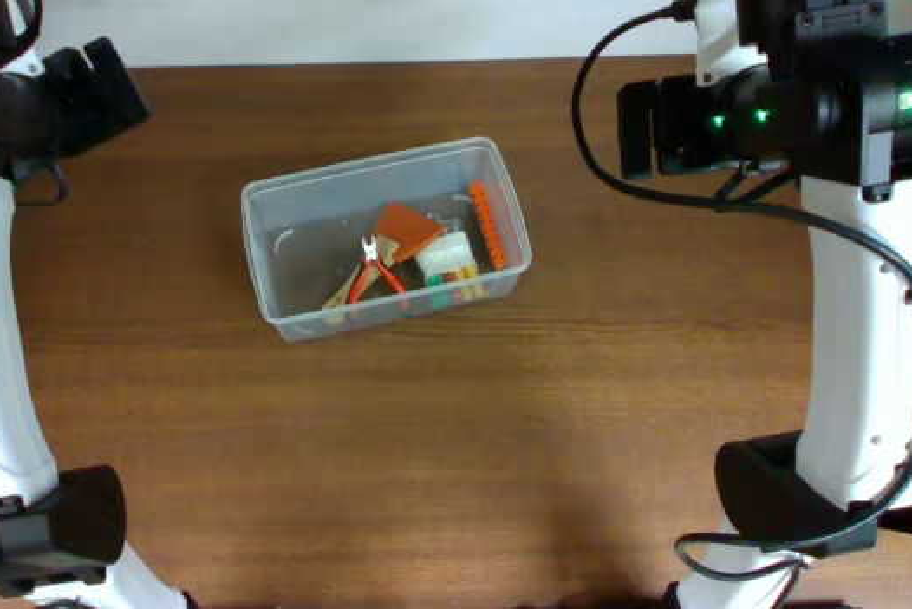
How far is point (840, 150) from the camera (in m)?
0.373
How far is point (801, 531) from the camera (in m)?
0.442
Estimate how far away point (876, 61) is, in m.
0.360
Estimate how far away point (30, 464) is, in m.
0.428
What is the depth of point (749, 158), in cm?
49.8
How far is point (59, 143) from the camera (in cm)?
56.4
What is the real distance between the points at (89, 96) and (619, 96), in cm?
38.1
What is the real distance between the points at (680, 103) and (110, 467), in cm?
44.8
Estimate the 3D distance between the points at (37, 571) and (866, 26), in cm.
55.9
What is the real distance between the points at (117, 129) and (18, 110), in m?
0.129
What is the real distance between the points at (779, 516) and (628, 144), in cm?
26.2
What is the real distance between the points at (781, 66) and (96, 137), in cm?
46.0
